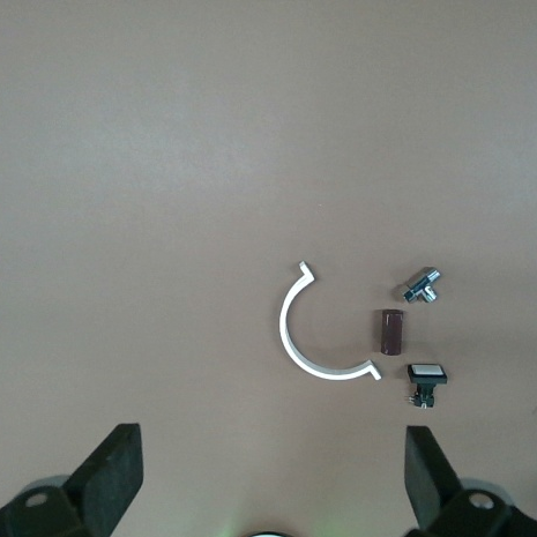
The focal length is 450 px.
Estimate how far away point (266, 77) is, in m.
0.597
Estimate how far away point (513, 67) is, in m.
0.582
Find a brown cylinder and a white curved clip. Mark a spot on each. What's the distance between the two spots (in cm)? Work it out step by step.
Brown cylinder: pixel (392, 337), depth ≈ 62.7 cm
White curved clip: pixel (317, 370), depth ≈ 64.9 cm
Offset across the image ≈ 11.5 cm
Depth offset = 64.9 - 62.7 = 2.2 cm
Straight-line distance = sqrt(offset across the image^2 + depth offset^2) = sqrt(11.5^2 + 2.2^2) = 11.7 cm
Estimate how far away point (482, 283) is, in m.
0.634
